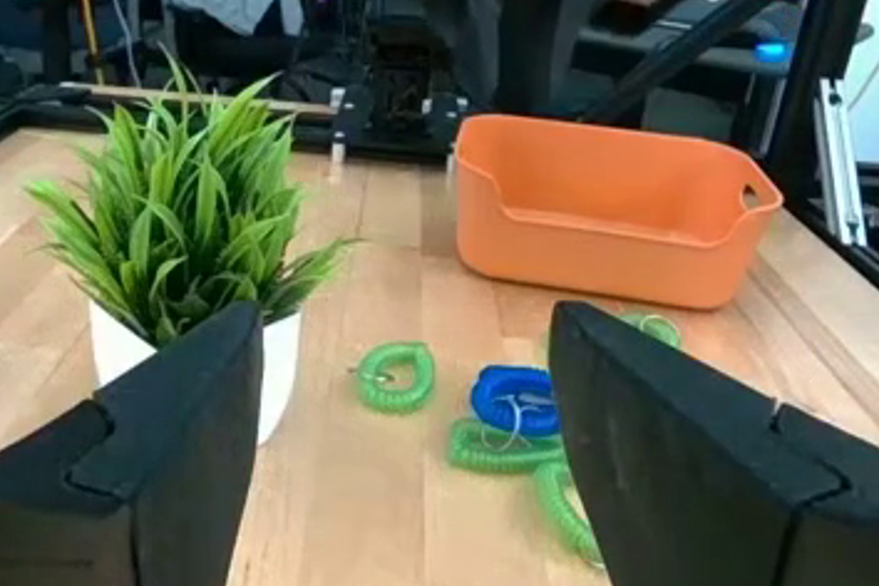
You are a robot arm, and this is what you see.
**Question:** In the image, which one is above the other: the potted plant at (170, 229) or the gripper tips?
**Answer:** The potted plant at (170, 229).

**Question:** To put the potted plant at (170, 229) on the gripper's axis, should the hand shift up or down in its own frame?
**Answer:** Down.

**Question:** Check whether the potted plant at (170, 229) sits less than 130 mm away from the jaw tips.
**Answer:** Nope.

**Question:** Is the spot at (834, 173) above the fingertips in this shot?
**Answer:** Yep.

